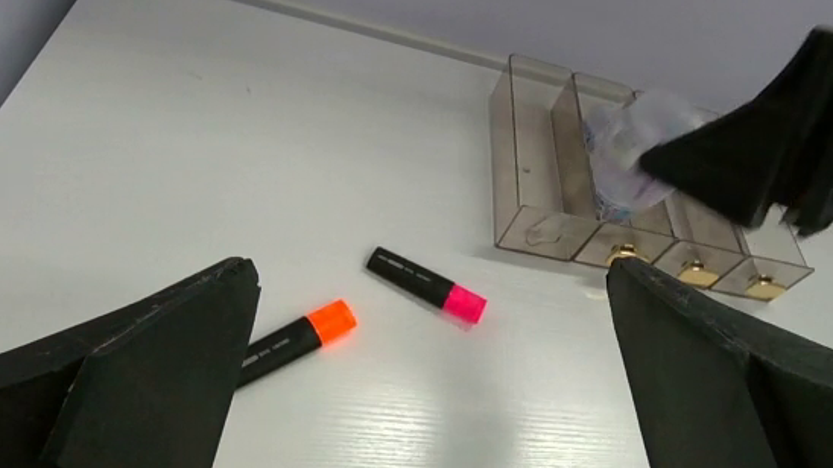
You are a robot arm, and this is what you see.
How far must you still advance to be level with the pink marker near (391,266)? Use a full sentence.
Looking down the gripper's axis, the fingertips are behind the pink marker near (391,266) by 18.9 centimeters.
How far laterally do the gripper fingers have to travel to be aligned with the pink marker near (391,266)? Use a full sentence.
The lateral shift required before the jaws line up with the pink marker near (391,266) is 4.6 centimeters left.
